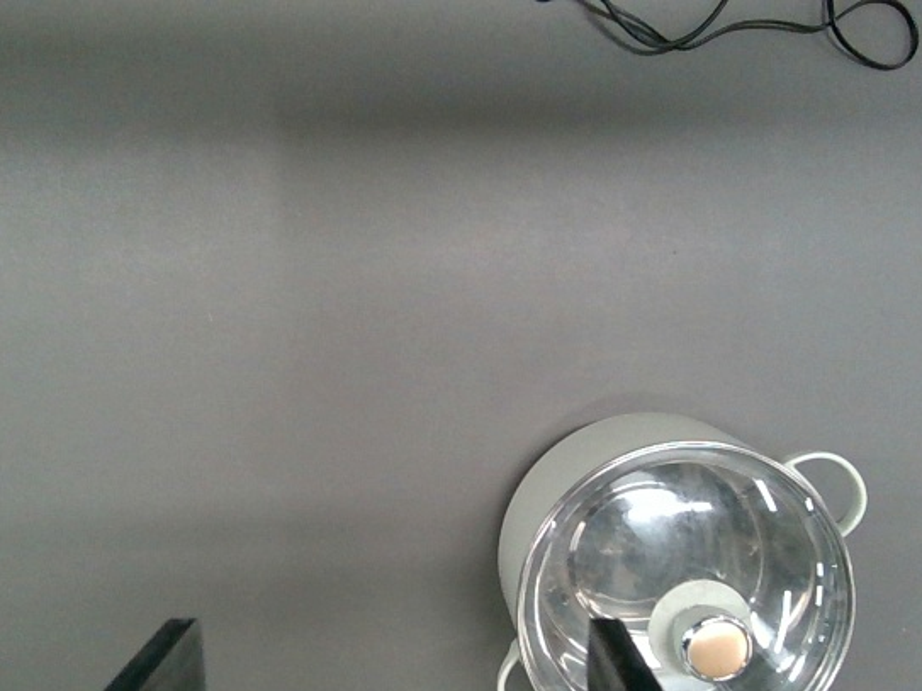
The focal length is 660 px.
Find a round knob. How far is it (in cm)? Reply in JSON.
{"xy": [717, 646], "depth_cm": 40.5}
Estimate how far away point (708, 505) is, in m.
0.534
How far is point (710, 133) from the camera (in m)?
0.546
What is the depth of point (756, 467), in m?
0.468
